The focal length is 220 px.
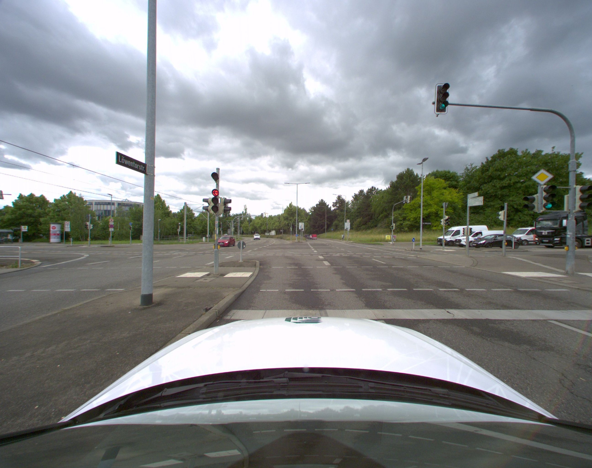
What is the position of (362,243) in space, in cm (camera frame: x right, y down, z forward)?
(1009, 168, 3603)

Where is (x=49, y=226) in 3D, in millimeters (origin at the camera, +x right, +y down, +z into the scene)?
(-56564, -1336, 50013)

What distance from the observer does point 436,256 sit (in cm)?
1402

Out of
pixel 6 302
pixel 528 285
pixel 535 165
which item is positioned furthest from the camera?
pixel 535 165

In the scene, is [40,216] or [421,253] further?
[40,216]

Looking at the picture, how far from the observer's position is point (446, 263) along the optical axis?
11.0 meters

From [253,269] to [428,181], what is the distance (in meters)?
50.0

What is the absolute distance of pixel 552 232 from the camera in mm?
21829

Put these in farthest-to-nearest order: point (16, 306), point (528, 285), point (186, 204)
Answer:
point (186, 204) > point (528, 285) > point (16, 306)

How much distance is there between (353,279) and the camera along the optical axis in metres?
7.45

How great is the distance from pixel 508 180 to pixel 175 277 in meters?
56.4

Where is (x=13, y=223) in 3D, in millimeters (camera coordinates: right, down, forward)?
(-66407, -2028, 51228)

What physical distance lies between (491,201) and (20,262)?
206 ft

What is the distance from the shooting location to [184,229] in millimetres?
68663

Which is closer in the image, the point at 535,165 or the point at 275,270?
the point at 275,270

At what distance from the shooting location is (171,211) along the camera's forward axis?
6294cm

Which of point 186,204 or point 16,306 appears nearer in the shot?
point 16,306

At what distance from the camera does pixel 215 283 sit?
661cm

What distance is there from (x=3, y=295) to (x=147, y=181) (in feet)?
18.2

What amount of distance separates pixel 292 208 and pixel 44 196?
63244 mm

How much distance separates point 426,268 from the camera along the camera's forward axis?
9.48 metres

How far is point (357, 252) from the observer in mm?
18160

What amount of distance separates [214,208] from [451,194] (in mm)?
51870
